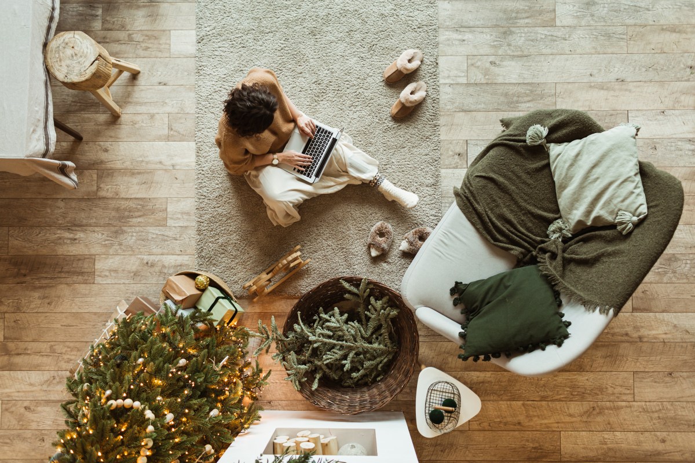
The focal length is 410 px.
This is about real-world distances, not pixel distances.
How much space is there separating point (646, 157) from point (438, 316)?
149cm

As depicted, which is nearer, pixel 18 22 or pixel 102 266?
pixel 18 22

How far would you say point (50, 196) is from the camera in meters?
2.28

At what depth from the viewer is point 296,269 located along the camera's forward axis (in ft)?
7.11

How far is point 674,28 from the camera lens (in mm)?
2250

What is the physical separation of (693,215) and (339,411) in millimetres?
2107

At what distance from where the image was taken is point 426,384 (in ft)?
6.18

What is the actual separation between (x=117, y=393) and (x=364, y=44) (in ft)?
6.51

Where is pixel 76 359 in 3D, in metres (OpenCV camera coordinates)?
(-1.46, 0.69, 2.22)

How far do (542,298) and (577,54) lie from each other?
1.43 m

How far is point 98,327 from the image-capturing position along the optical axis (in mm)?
2240

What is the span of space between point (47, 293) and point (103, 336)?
1.84 ft

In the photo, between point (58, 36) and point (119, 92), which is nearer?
point (58, 36)

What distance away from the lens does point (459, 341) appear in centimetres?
180

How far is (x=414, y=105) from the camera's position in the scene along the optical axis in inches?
87.2

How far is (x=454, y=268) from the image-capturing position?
1.87 metres

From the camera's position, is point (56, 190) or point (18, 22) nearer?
point (18, 22)

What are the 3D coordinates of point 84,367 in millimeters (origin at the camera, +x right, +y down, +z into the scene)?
(-1029, 532, 1621)

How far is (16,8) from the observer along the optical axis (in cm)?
171

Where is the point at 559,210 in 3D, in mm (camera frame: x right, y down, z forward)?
(948, -95, 1854)

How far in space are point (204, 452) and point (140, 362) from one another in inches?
16.7
